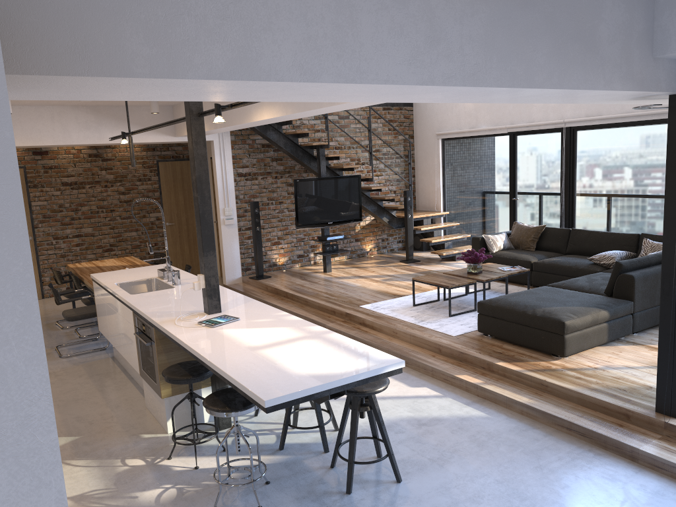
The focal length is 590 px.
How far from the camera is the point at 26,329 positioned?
99cm

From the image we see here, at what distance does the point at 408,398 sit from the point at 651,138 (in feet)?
16.3

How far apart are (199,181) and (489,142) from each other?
6.58 meters

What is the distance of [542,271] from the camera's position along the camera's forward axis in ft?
24.4

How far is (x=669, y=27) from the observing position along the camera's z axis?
3.14 meters

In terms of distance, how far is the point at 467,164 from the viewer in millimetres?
10029

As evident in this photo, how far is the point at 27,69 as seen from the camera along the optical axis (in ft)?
5.36

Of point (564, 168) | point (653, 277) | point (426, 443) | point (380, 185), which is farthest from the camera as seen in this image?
point (380, 185)

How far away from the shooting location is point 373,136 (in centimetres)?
932

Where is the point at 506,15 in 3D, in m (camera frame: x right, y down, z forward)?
(0.75, -1.10, 2.60)

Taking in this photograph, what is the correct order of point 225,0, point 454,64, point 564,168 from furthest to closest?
point 564,168 → point 454,64 → point 225,0

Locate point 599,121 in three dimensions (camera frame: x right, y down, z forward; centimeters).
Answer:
(348, -187, 779)

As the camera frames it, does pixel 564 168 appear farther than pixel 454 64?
Yes

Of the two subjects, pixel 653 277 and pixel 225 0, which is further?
pixel 653 277

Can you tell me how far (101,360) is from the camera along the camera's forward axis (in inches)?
246

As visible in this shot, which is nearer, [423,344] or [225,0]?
[225,0]

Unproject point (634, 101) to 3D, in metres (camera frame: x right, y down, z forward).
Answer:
(2.02, -1.10, 3.99)

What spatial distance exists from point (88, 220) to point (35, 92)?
329 inches

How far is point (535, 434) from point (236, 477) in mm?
2079

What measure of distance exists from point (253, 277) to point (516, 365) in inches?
204

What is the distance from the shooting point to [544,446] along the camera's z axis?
3938 millimetres

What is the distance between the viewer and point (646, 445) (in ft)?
12.1

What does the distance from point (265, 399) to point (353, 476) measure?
1.31 meters
